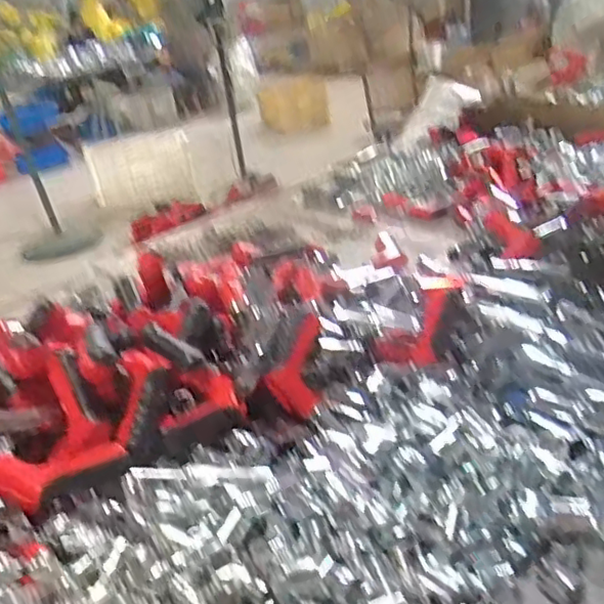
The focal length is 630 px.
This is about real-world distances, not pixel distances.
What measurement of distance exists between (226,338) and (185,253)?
1.888 ft

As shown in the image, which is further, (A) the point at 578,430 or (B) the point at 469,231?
(B) the point at 469,231

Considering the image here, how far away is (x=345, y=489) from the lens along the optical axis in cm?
62.9

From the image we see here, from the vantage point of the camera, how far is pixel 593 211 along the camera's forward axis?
1.144m

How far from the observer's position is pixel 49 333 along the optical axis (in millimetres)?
769

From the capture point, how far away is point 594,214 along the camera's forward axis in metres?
1.130

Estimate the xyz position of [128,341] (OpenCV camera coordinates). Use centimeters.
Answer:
(-21.5, 4.9, 77.8)

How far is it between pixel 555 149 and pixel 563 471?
1.261 metres

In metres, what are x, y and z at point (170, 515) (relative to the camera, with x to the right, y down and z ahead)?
(-0.132, 0.214, 0.630)

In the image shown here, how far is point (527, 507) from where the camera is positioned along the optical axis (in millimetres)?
599

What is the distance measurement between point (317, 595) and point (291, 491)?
0.349ft

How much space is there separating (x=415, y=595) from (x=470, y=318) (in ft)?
1.456

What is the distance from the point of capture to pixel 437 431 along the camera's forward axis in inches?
25.97

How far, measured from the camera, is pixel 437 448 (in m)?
0.649

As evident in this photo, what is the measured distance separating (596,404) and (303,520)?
1.318ft

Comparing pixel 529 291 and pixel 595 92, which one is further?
pixel 595 92

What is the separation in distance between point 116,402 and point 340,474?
256 mm

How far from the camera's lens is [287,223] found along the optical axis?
142.3 cm

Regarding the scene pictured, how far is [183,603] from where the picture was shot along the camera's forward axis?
520 mm

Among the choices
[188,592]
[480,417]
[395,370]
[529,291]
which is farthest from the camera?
[529,291]

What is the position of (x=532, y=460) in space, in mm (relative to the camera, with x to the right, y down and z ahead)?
(239, 164, 651)

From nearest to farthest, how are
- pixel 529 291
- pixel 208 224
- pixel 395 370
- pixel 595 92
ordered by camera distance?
pixel 395 370 < pixel 529 291 < pixel 208 224 < pixel 595 92

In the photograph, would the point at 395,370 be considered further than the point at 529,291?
No
